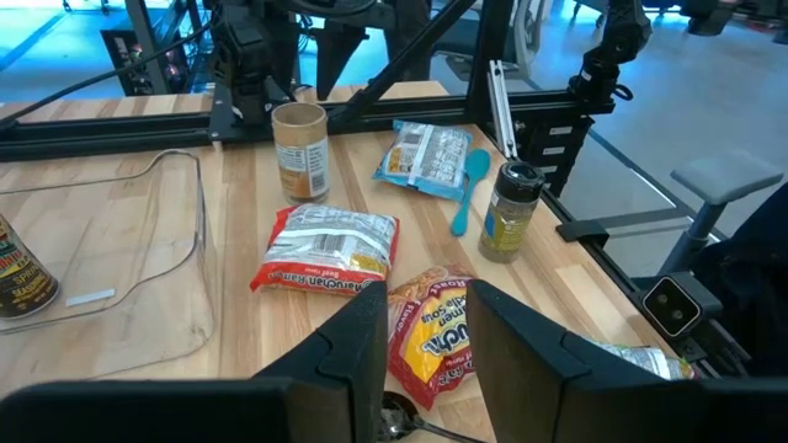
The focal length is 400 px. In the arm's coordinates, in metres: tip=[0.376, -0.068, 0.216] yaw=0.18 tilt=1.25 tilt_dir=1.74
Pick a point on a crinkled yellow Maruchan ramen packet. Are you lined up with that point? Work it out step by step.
Crinkled yellow Maruchan ramen packet: at (431, 363)
Going straight down, the gripper lands: below the image
Gap right in the image ≈ 0.021 m
Gap up in the image ≈ 0.092 m
Image right, in the arm's axes = (cos(yaw), sin(yaw)) = (cos(0.18), sin(0.18)) = (0.984, 0.179)
Image up, in the arm's axes = (-sin(yaw), cos(yaw)) = (-0.179, 0.984)
Move = gap right × image right + gap up × image up = 0.021 × (0.984, 0.179) + 0.092 × (-0.179, 0.984) = (0.004, 0.094) m
Goal = tip + move = (0.376, -0.068) + (0.004, 0.094) = (0.380, 0.026) m
Length of the move = √(0.004² + 0.094²) = 0.094 m
Lined up (within 0.02 m)? 0.094 ≥ 0.02, so no
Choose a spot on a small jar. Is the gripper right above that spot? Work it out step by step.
Small jar: at (521, 177)
Going straight down, the gripper lands: below the image
Gap right in the image ≈ 0.111 m
Gap up in the image ≈ 0.250 m
Image right, in the arm's axes = (cos(yaw), sin(yaw)) = (cos(0.18), sin(0.18)) = (0.984, 0.179)
Image up, in the arm's axes = (-sin(yaw), cos(yaw)) = (-0.179, 0.984)
Move = gap right × image right + gap up × image up = 0.111 × (0.984, 0.179) + 0.250 × (-0.179, 0.984) = (0.064, 0.266) m
Goal = tip + move = (0.376, -0.068) + (0.064, 0.266) = (0.440, 0.198) m
Length of the move = √(0.064² + 0.266²) = 0.274 m
Lined up (within 0.02 m)? 0.274 ≥ 0.02, so no
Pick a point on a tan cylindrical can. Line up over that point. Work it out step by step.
Tan cylindrical can: at (299, 118)
Going straight down, the gripper lands: below the image
Gap right in the image ≈ -0.119 m
Gap up in the image ≈ 0.354 m
Image right, in the arm's axes = (cos(yaw), sin(yaw)) = (cos(0.18), sin(0.18)) = (0.984, 0.179)
Image up, in the arm's axes = (-sin(yaw), cos(yaw)) = (-0.179, 0.984)
Move = gap right × image right + gap up × image up = -0.119 × (0.984, 0.179) + 0.354 × (-0.179, 0.984) = (-0.180, 0.327) m
Goal = tip + move = (0.376, -0.068) + (-0.180, 0.327) = (0.196, 0.259) m
Length of the move = √((-0.180)² + 0.327²) = 0.373 m
Lined up to begin with (within 0.02 m)? 0.373 ≥ 0.02, so no
